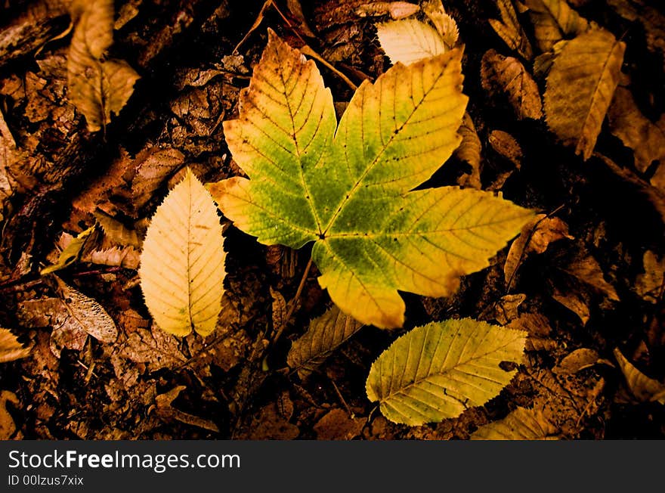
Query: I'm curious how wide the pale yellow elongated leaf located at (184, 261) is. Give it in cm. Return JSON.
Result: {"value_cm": 3.7}
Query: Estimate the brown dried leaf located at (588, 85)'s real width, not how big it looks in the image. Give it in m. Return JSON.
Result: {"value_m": 0.030}
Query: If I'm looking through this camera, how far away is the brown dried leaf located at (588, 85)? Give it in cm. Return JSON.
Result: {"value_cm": 23.0}
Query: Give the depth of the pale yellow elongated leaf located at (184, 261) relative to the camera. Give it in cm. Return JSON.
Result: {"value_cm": 22.2}
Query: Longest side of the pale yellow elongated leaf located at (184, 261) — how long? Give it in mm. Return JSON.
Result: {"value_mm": 74}
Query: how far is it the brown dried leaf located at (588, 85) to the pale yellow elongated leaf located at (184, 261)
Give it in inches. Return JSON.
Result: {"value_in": 7.9}
